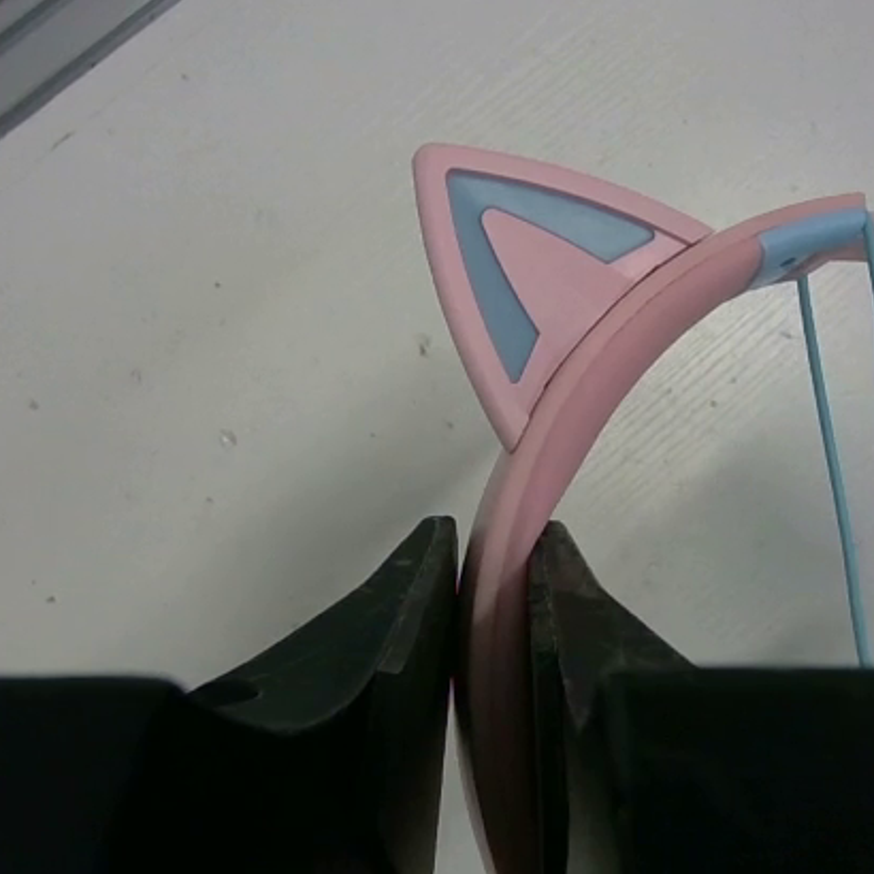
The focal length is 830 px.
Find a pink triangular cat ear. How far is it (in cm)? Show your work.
Pixel: (533, 244)
Edge pixels: (413, 161), (593, 324)
Span in pixels = sqrt((593 - 413)**2 + (324 - 161)**2) = 243 px
Physical span ~ 3.9 cm
Depth = focal length * physical span / span in pixels = 830 * 3.9 / 243 = 13.3 cm
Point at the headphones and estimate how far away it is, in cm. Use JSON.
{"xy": [568, 276], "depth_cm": 13.5}
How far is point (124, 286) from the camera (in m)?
0.346
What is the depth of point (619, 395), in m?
0.135
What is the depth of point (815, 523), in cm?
34.9
